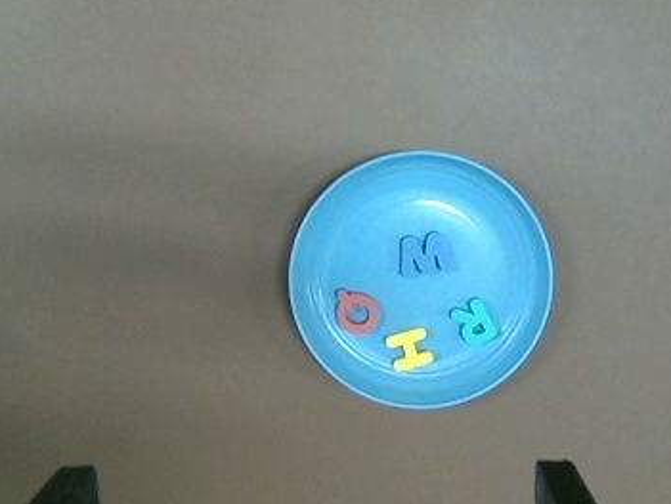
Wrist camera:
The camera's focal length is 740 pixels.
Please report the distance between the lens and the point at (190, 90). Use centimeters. About 56.1 cm.
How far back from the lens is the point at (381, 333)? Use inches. About 22.8 in.
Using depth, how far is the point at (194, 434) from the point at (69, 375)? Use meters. About 0.111 m.
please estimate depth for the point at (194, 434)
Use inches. About 24.1 in.
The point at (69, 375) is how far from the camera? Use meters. About 0.610 m.
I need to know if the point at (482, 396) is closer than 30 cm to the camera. No.
